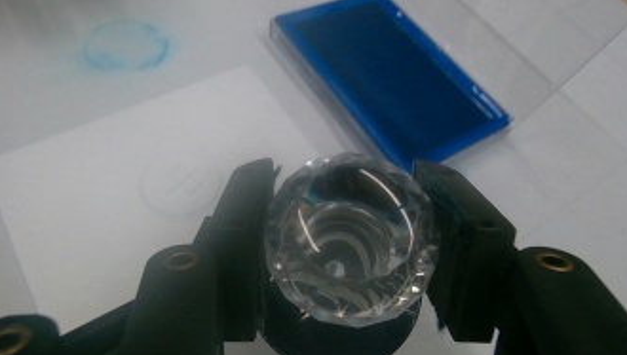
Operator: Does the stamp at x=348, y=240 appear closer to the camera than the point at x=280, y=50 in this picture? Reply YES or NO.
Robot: YES
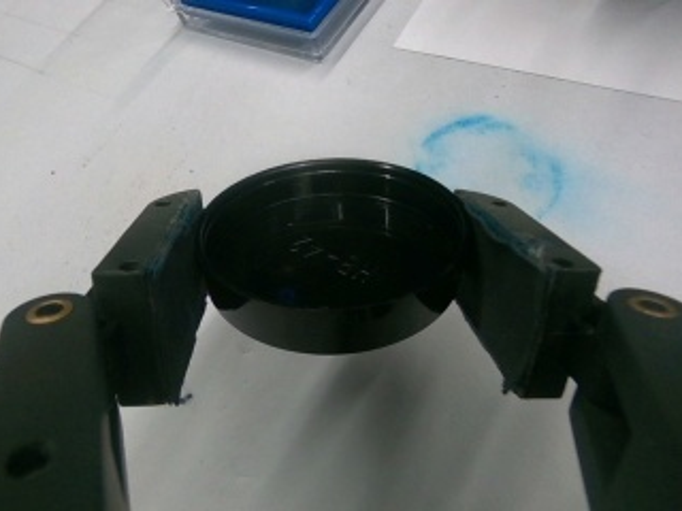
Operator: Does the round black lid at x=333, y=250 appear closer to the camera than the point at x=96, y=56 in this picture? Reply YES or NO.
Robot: YES
